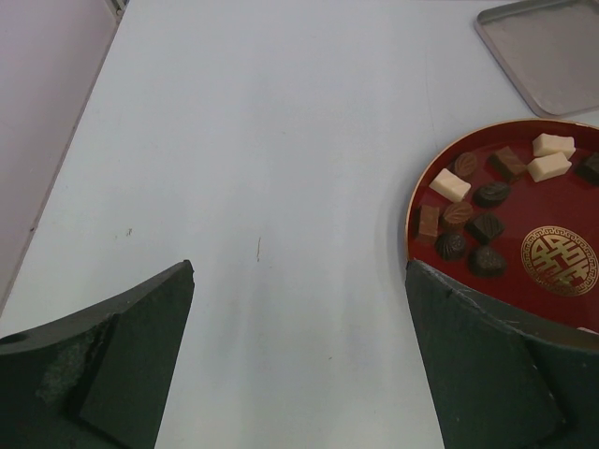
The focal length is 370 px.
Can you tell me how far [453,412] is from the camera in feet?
0.343

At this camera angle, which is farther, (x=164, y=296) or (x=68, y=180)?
(x=68, y=180)

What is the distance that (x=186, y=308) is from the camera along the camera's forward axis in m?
0.144

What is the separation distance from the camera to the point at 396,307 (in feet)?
1.108

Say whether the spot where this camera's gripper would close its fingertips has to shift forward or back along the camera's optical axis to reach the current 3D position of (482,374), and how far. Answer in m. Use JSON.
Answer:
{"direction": "back", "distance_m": 0.062}

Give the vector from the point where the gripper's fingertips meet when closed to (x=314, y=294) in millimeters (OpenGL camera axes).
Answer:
(12, -45, -197)

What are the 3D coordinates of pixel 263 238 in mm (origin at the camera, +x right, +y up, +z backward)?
(-40, -11, -372)

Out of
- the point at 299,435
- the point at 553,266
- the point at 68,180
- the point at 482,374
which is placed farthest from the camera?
the point at 68,180

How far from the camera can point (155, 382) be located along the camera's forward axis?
0.370ft

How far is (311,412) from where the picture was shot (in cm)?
30.5

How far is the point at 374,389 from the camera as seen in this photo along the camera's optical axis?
0.310m

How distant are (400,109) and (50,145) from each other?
43.5cm

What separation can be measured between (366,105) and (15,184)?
41.3 centimetres

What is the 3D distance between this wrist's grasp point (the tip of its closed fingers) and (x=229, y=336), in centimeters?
21.1

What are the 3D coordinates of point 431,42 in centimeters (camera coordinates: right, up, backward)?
(17.0, 24.4, -47.9)

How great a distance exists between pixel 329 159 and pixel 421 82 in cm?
16.2

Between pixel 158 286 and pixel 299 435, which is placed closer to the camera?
pixel 158 286

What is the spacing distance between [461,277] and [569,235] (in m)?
0.119

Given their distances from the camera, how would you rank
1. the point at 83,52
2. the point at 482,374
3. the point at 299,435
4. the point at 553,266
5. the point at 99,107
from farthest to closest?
1. the point at 83,52
2. the point at 99,107
3. the point at 553,266
4. the point at 299,435
5. the point at 482,374

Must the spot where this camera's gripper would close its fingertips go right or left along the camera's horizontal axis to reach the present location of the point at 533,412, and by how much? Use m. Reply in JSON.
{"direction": "right", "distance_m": 0.046}

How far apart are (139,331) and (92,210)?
349mm

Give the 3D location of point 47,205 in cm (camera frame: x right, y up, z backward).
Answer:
(-28.2, 2.4, -39.9)

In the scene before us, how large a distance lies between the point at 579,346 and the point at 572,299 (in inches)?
13.20

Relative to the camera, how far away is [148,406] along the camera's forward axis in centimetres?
10.7

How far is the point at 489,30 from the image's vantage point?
1.582ft

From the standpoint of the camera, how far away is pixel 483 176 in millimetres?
386

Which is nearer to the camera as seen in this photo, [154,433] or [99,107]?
[154,433]
